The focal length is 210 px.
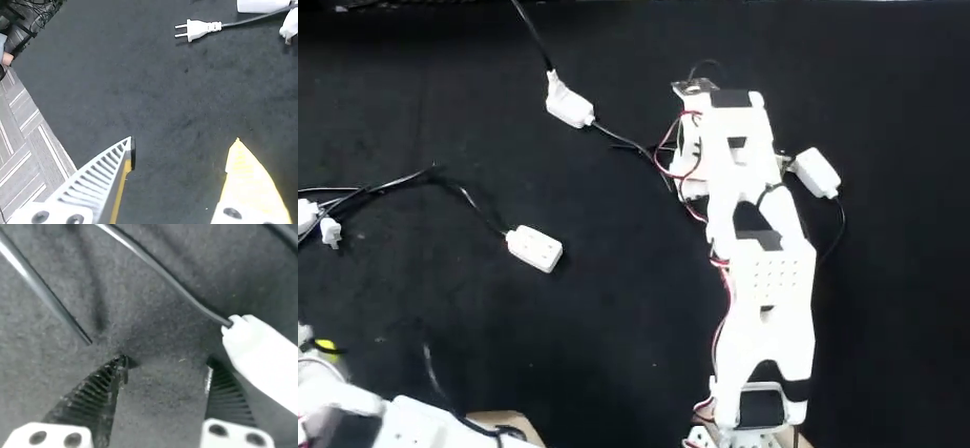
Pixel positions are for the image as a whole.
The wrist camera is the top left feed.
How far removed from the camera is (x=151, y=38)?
26.3 centimetres

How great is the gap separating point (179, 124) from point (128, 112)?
6.3 centimetres

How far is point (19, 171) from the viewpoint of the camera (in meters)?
1.243

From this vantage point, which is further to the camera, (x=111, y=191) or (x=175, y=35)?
(x=175, y=35)

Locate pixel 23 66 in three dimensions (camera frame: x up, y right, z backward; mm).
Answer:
(69, -191, -338)

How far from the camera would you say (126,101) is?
255 mm

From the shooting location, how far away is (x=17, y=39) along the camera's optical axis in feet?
5.392

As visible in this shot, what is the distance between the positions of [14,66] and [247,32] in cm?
34.3

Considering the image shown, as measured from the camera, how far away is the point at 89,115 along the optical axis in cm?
27.0

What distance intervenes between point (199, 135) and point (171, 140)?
2.9cm

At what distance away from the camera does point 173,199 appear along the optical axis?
0.688 ft

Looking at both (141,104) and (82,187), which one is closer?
(82,187)

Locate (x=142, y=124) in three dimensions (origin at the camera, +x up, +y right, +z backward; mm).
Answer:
(-17, -1, -240)

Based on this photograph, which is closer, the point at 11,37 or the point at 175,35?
the point at 175,35

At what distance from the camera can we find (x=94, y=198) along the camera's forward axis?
0.271 ft

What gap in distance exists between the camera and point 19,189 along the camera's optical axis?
1.211 meters

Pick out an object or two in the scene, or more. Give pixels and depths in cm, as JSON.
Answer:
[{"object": "white two-prong plug", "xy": [198, 29], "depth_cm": 23.9}]
